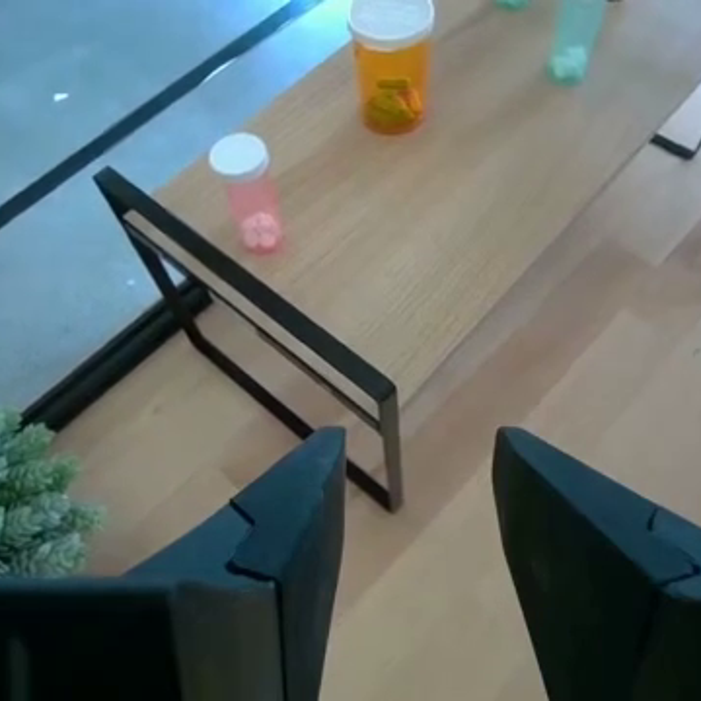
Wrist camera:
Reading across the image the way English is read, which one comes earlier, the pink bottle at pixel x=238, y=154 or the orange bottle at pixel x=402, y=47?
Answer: the pink bottle
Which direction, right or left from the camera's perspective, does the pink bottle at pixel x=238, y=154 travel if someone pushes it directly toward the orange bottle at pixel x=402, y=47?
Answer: right
